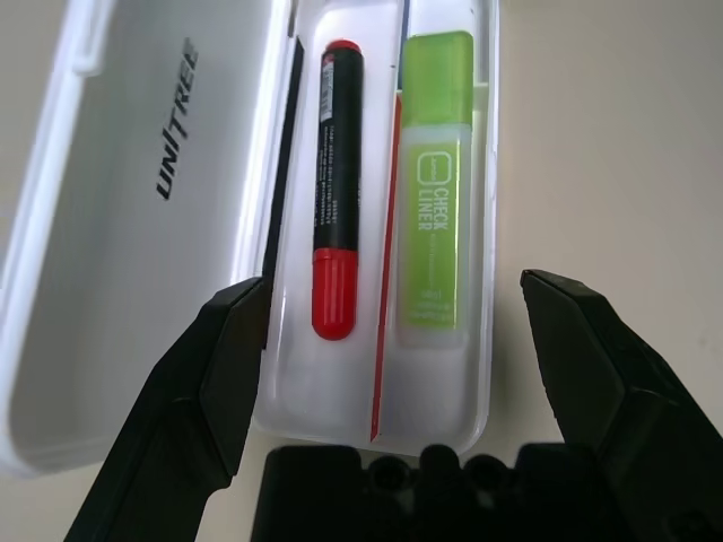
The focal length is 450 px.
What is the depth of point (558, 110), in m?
0.17
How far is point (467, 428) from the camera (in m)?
0.15
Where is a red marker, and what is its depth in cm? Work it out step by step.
Position in the image: (342, 61)
Edge pixels: (316, 189), (358, 190)
Apparent size = √((358 - 316)² + (190 - 189)²) = 42 px
True size ≈ 1.6 cm
Distance from the camera = focal length × true size / apparent size = 450 × 1.6 / 42 = 17.1 cm
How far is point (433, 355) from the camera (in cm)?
16.2
